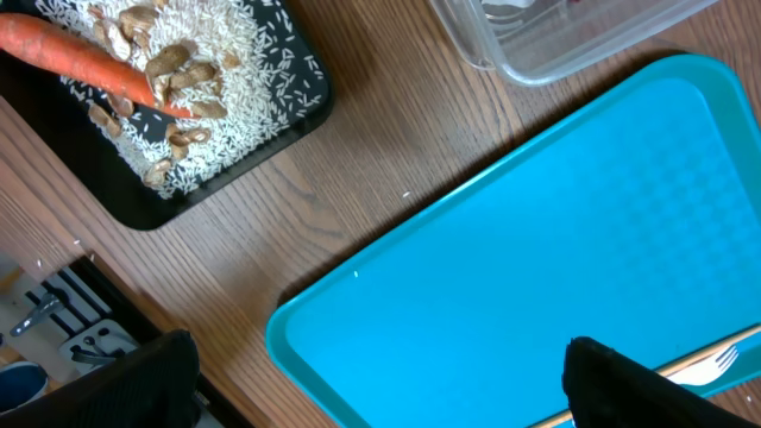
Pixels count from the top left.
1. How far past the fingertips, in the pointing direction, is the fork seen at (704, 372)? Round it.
Approximately 18 cm.
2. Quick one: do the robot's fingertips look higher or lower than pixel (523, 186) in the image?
The robot's fingertips are lower in the image.
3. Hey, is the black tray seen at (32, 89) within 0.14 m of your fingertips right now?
Nope.
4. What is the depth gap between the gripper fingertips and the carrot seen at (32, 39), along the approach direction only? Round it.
20 cm in the pointing direction.
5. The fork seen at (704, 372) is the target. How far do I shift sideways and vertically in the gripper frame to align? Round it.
Move 30 cm to the right and 21 cm down.
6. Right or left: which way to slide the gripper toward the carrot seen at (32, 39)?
For the carrot seen at (32, 39), it's left.
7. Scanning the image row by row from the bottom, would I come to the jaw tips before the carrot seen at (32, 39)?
Yep.
